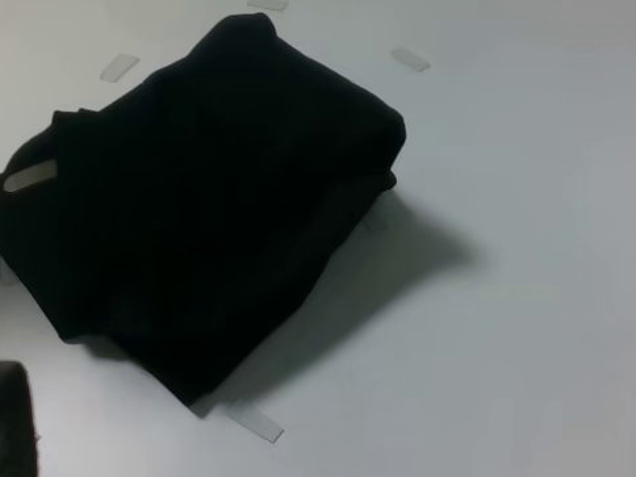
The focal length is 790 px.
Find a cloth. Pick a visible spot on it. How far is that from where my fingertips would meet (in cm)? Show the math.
Where the fingertips would meet: pixel (338, 416), depth ≈ 12.0 cm
Cloth: pixel (200, 203), depth ≈ 45.2 cm
Forward = object depth − fingertip depth = 45.2 − 12.0 = 33.2 cm
Right of the fingertips ≈ -6.6 cm
Down from the fingertips ≈ -3.7 cm
Total distance = √(forward² + right² + down²) = √(33.2² + (-6.6)² + (-3.7)²) = 34.1 cm
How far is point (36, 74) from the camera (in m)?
0.603
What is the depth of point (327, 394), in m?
0.413
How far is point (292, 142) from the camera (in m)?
0.437
